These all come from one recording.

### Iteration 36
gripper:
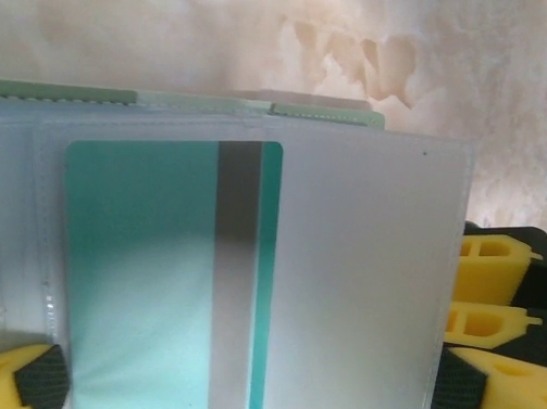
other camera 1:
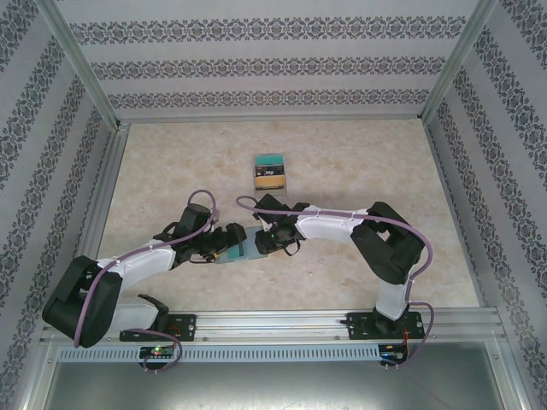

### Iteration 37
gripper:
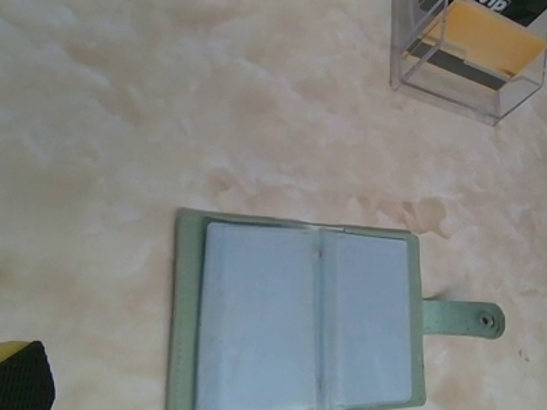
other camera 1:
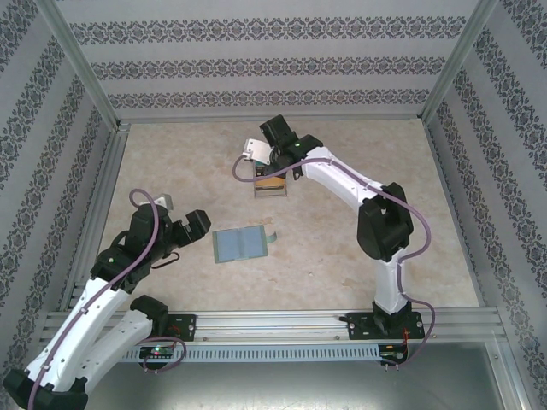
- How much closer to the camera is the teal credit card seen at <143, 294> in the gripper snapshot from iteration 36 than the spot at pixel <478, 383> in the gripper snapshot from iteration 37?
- 254 mm
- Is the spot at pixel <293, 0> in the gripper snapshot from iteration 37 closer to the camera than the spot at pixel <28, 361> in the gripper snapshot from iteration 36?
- no
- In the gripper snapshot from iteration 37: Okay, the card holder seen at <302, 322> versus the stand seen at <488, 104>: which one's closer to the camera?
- the card holder
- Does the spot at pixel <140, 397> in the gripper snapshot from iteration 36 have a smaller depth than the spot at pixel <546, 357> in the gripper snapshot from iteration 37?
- yes
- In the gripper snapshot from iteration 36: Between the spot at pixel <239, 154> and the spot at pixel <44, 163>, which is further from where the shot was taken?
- the spot at pixel <239, 154>
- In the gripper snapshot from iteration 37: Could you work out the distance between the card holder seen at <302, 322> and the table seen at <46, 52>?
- 188 mm
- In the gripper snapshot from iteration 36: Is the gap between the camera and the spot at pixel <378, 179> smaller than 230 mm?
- yes
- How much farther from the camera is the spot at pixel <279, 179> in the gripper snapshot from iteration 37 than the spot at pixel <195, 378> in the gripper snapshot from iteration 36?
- 190 mm
